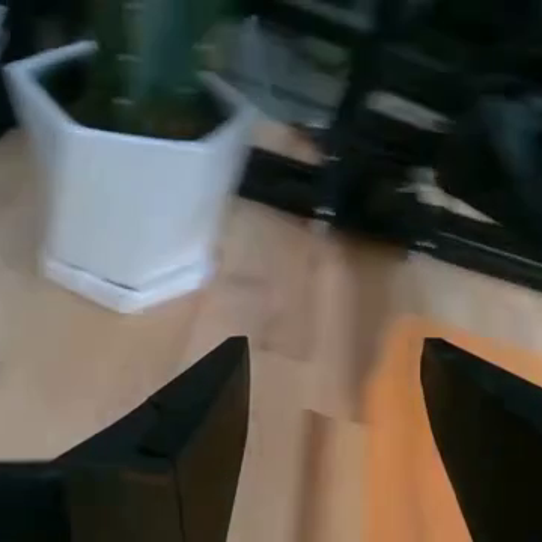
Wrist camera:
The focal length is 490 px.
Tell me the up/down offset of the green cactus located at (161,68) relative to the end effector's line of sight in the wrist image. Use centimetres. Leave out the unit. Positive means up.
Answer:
+6.7
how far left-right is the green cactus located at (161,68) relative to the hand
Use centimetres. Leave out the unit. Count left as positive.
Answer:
+8.6
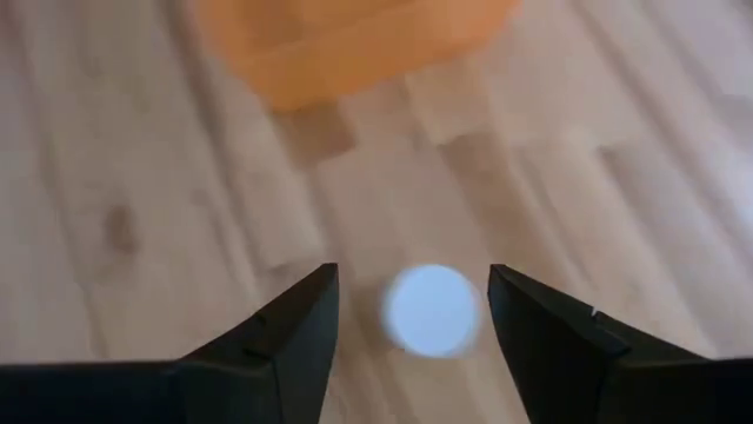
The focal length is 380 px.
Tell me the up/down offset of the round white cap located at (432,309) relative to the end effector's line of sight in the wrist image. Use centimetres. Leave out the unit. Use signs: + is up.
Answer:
-3.3
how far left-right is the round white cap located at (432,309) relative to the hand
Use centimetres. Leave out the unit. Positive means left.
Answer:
-1.0
